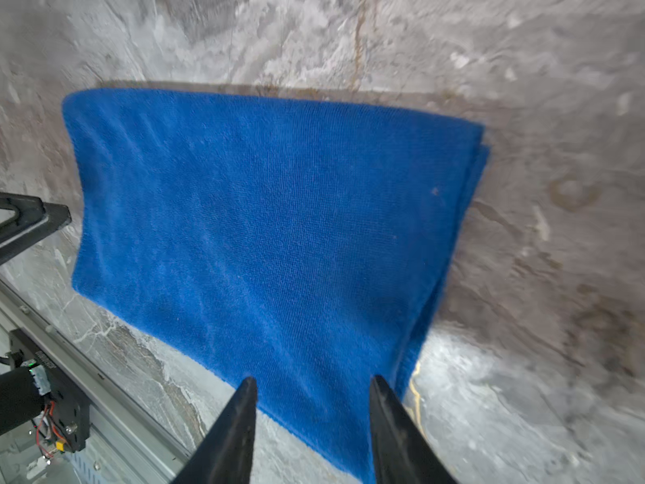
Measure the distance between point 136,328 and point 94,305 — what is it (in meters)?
0.093

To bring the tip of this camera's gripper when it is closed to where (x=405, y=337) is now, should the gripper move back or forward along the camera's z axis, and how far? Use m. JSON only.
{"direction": "forward", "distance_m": 0.033}

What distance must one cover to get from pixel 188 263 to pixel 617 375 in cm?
21.3

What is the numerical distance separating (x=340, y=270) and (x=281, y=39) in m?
0.118

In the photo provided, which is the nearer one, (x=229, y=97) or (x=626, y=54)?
(x=626, y=54)

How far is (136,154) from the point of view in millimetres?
188

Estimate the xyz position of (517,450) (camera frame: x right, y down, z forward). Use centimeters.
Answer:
(8.4, 8.4, 12.1)

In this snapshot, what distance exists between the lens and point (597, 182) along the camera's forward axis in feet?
0.323

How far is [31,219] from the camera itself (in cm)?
18.0

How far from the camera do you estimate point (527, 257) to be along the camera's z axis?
110 millimetres

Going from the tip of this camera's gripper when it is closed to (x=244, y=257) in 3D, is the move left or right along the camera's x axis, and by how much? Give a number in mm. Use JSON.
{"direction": "left", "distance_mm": 41}

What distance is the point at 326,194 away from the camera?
134 mm

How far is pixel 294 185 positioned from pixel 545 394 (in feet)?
0.453

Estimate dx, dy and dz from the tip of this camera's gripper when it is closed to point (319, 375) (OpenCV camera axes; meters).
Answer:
(0.002, 0.018, 0.051)

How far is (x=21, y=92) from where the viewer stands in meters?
0.279

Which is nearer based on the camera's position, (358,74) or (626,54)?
(626,54)

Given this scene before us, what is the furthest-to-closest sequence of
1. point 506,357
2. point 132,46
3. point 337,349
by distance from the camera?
point 132,46 → point 337,349 → point 506,357

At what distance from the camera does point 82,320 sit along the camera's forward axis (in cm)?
28.4

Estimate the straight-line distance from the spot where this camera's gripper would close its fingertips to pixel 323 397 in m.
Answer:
0.060

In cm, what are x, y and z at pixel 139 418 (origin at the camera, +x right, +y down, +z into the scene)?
(-18.4, 16.6, 26.7)

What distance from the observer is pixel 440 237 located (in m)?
0.118

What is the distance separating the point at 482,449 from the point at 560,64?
15.0 centimetres

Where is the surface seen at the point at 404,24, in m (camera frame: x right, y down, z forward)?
(0.035, -0.087, 0.116)

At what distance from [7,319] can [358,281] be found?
558mm

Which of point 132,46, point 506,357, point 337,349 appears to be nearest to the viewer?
point 506,357

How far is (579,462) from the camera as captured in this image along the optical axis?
11.2cm

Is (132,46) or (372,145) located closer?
(372,145)
